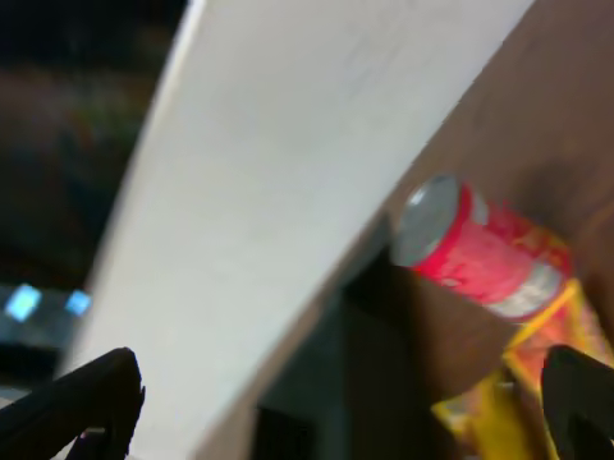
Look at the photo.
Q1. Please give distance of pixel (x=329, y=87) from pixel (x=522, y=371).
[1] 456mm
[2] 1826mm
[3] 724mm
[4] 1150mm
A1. 1

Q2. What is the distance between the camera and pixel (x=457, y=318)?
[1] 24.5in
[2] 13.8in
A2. 2

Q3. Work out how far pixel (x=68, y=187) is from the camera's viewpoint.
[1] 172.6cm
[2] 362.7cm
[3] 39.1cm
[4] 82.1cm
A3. 4

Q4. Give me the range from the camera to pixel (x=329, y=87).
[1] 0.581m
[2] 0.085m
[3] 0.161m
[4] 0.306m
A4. 1

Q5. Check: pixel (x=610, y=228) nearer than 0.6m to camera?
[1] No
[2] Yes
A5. 2

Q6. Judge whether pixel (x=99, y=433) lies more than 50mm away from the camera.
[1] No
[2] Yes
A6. 2

